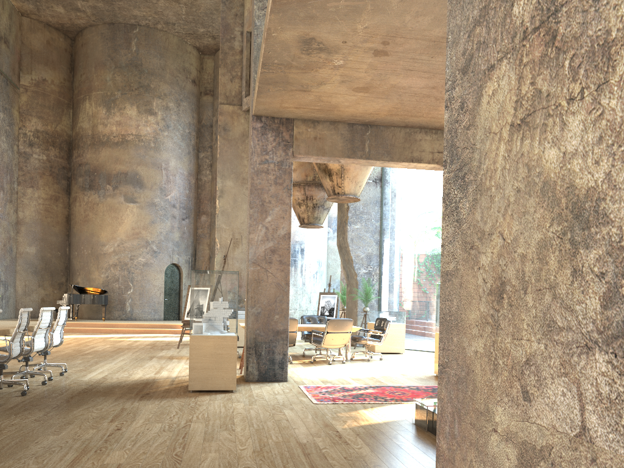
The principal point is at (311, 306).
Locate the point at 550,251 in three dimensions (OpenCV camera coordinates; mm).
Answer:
(377, -87, 846)

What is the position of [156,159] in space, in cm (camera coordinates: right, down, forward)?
(-600, -565, 2065)

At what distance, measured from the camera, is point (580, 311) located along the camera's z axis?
2.53 ft

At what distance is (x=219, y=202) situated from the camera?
14.5 m

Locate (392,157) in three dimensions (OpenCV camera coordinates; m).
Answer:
(1.22, -2.24, 8.07)

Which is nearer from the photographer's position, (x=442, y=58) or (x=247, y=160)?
(x=442, y=58)

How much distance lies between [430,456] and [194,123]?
20.8 meters

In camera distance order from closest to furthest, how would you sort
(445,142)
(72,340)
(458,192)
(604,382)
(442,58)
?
(604,382) < (458,192) < (445,142) < (442,58) < (72,340)

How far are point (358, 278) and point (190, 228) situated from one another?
999 centimetres

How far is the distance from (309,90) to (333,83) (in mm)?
372

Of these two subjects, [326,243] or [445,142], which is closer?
[445,142]

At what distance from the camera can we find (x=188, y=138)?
71.4 ft

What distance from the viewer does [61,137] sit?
2112 centimetres

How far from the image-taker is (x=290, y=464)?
12.6 ft

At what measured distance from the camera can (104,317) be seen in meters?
19.2

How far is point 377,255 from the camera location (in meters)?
14.7

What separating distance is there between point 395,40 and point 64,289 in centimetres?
1946

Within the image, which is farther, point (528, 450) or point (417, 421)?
point (417, 421)

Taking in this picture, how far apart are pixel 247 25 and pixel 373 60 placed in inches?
392

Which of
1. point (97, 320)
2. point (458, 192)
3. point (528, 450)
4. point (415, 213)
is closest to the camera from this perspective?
point (528, 450)

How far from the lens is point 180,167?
21374mm

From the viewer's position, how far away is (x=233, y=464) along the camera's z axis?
12.5 ft

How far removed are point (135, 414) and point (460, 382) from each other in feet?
15.9
